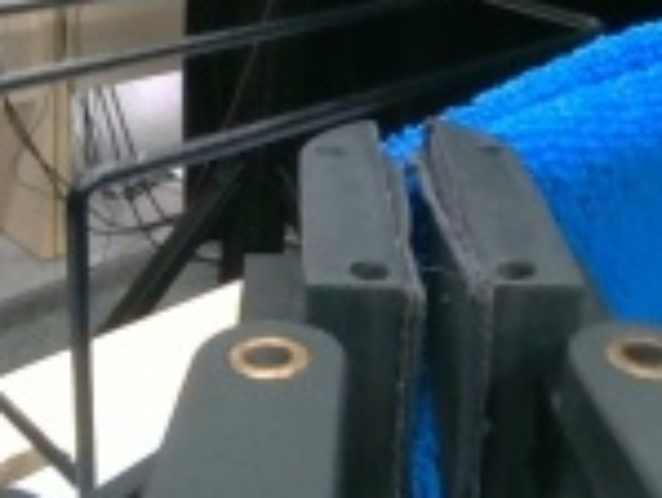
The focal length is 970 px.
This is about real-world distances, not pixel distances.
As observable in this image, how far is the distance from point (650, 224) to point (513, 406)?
83mm

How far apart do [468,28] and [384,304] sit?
1414mm

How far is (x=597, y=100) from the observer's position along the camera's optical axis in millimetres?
147

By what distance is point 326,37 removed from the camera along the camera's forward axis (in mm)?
1513

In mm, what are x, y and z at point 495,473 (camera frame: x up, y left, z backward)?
(-19, -14, -85)

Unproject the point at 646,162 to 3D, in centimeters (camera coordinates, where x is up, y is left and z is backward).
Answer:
(1.3, -4.7, -14.5)

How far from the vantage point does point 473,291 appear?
3.19 inches

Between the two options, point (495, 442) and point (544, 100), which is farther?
point (544, 100)

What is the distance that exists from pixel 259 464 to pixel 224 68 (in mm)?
1452

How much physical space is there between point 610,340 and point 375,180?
3.3 cm

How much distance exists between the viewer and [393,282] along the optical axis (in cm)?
8.2

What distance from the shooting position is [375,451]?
0.085m

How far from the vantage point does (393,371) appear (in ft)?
0.272

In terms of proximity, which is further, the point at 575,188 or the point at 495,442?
the point at 575,188

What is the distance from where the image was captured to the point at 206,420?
0.065m

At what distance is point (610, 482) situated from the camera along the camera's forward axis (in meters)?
0.067

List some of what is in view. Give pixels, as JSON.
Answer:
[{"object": "wire rack", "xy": [95, 171]}]
